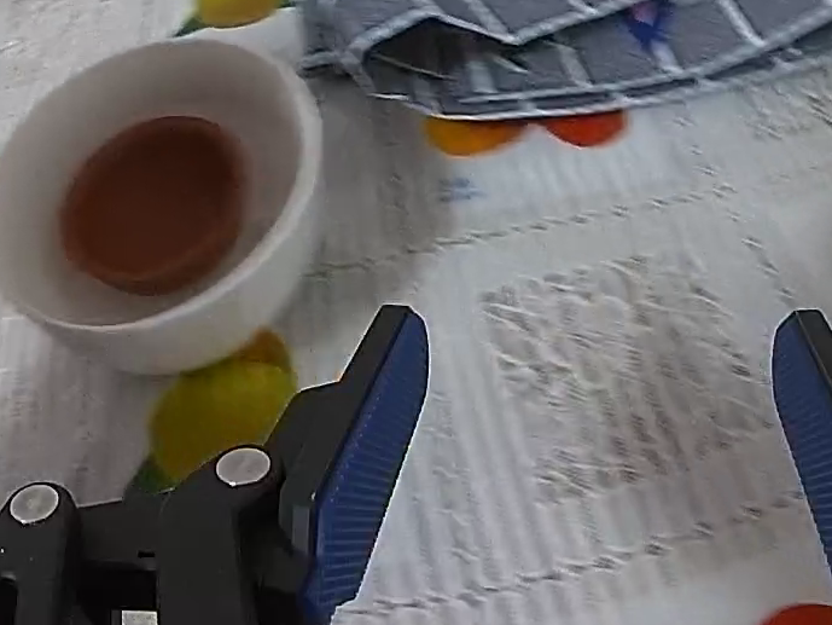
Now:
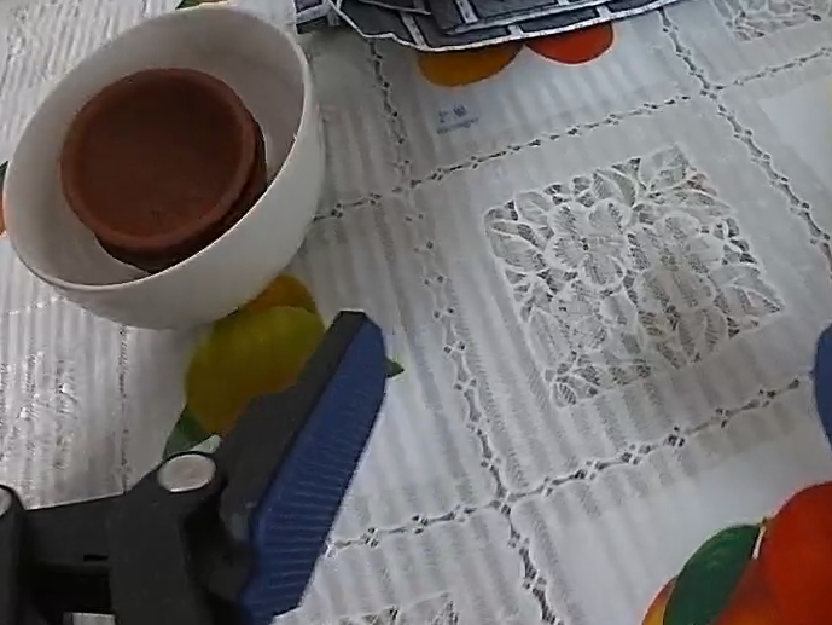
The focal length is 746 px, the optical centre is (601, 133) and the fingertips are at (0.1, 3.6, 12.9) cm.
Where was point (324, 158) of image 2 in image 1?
[319, 215]
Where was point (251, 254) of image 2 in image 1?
[235, 307]
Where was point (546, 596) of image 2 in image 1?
out of view
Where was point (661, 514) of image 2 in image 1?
[634, 622]
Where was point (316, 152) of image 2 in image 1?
[311, 209]
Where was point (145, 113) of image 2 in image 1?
[138, 143]
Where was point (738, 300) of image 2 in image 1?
[731, 413]
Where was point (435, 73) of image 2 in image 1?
[442, 141]
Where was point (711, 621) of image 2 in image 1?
out of view
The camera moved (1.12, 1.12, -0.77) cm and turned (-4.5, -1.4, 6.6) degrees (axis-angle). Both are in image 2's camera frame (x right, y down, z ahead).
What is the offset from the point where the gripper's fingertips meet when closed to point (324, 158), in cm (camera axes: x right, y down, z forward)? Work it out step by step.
Match in image 1: (319, 215)
Lens distortion: too large to triangulate
Estimated depth: about 23.8 cm
Right of the camera: about -9.3 cm
Down from the camera: about 0.8 cm
From the fingertips = (right, down, depth) - fingertips = (-9.3, 0.8, 23.8) - (0.1, 3.6, 12.9) = (-9.4, -2.8, 10.9) cm
Is that point where the fingertips would close? no
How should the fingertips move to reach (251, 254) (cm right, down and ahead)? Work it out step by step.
Match in image 1: (235, 307)
Lens distortion: too large to triangulate
Estimated depth: about 20.0 cm
Right of the camera: about -10.3 cm
Down from the camera: about 3.5 cm
From the fingertips = (right, down, depth) - fingertips = (-10.3, 3.5, 20.0) - (0.1, 3.6, 12.9) = (-10.4, -0.1, 7.1) cm
Is that point where the fingertips would close? no
